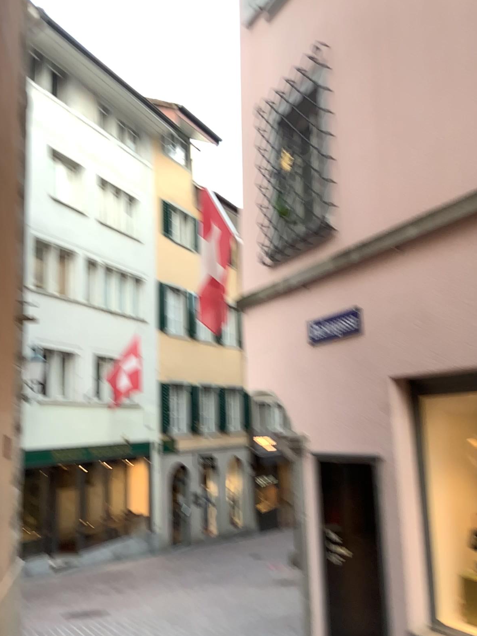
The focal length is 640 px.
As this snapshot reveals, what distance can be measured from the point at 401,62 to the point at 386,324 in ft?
6.29

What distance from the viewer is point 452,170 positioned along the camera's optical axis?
422 cm

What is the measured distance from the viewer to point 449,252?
4.25 m

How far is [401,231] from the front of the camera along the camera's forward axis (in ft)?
15.1

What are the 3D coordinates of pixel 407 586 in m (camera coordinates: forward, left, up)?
(4.46, -1.18, -1.88)

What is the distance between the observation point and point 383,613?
4.73 meters

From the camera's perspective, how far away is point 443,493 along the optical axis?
187 inches

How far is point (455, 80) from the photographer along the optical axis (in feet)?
13.9

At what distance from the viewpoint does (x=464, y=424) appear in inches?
189

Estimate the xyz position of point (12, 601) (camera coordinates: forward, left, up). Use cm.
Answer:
(397, 141, -178)

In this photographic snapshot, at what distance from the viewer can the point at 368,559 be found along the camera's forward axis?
4.95m

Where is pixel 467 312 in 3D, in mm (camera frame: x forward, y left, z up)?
(4059, -1437, 33)

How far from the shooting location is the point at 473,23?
4.12 metres
